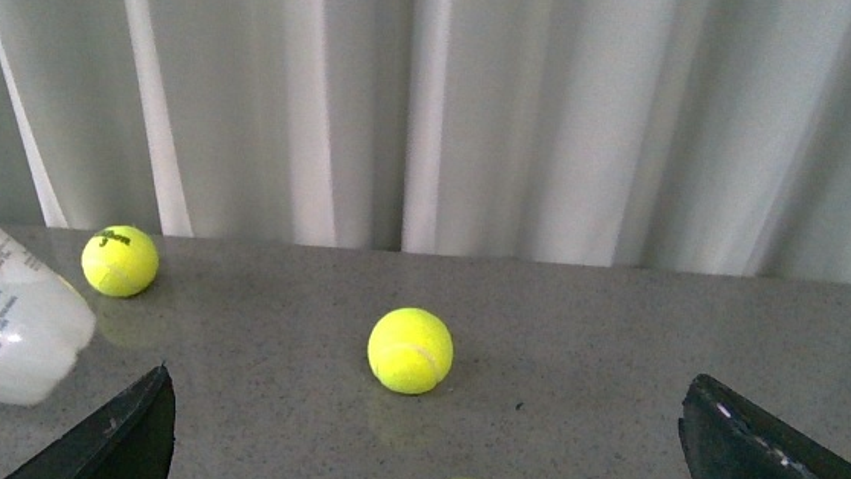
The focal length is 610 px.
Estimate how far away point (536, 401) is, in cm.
47.9
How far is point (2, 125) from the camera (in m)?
0.65
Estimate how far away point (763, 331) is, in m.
0.57
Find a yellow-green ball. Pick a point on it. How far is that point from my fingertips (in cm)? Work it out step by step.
Where the fingertips would meet: at (415, 388), depth ≈ 10.0 cm
Yellow-green ball: at (118, 260), depth ≈ 55.6 cm
Forward = object depth - fingertip depth = 55.6 - 10.0 = 45.6 cm
Right of the fingertips ≈ -23.7 cm
Down from the fingertips ≈ -1.5 cm
Straight-line distance = sqrt(forward^2 + right^2 + down^2) = sqrt(45.6^2 + (-23.7)^2 + (-1.5)^2) = 51.4 cm
